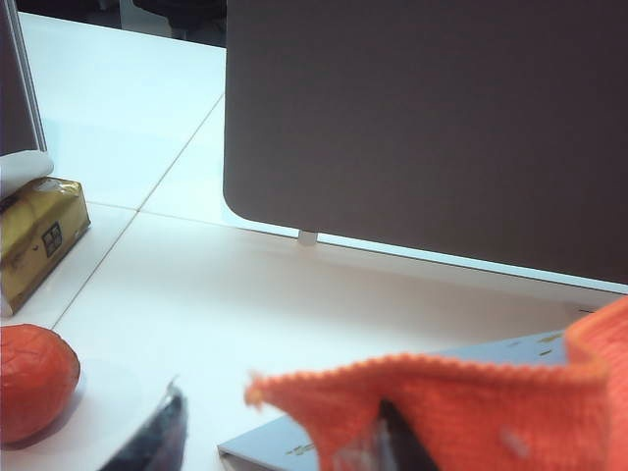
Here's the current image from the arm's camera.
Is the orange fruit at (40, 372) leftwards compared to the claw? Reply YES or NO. YES.
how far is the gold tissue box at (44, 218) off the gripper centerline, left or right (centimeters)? Just about 24.4 cm to the left.
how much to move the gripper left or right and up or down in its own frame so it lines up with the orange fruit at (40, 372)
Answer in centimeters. You'd move 16.6 cm to the left and 12.8 cm down.
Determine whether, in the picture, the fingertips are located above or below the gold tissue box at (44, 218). In the picture, the fingertips are below the gold tissue box at (44, 218).
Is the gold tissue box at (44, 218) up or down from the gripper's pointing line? The gripper should go down.
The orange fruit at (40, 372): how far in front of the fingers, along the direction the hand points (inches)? Something like 5.3 in.
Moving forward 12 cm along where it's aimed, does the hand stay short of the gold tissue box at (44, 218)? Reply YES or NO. YES.
